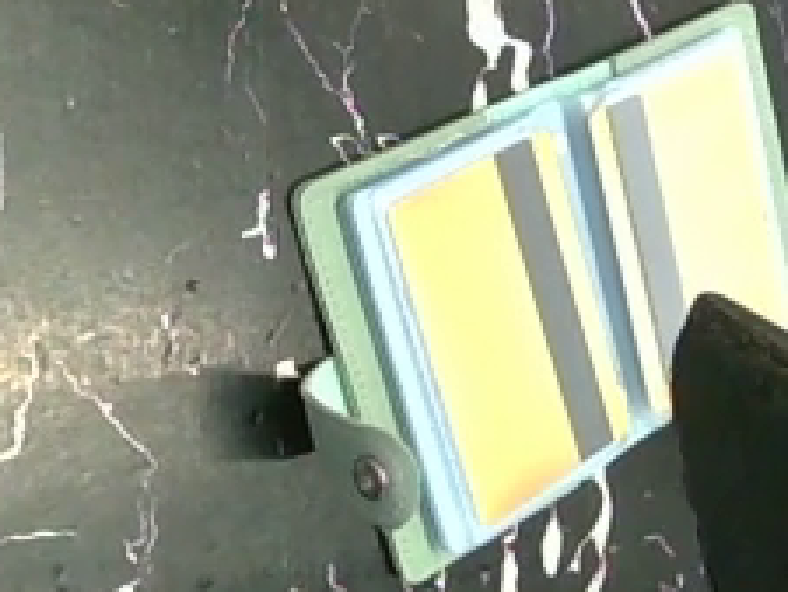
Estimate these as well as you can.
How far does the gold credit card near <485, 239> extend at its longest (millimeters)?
approximately 86mm

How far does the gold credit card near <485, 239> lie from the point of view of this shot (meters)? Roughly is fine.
approximately 0.34m

